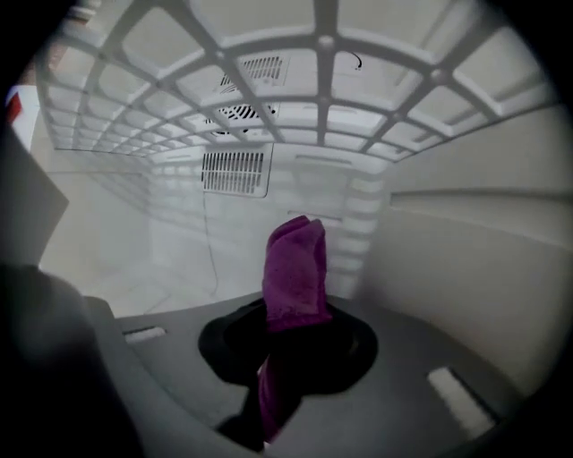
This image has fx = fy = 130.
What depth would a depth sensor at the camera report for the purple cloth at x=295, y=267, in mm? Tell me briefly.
The purple cloth at x=295, y=267 appears at a camera distance of 89 millimetres.
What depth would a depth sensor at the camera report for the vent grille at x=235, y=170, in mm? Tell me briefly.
The vent grille at x=235, y=170 appears at a camera distance of 143 millimetres.
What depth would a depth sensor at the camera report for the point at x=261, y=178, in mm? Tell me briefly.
The point at x=261, y=178 appears at a camera distance of 139 millimetres.
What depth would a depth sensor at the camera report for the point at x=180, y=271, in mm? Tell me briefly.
The point at x=180, y=271 appears at a camera distance of 183 millimetres.
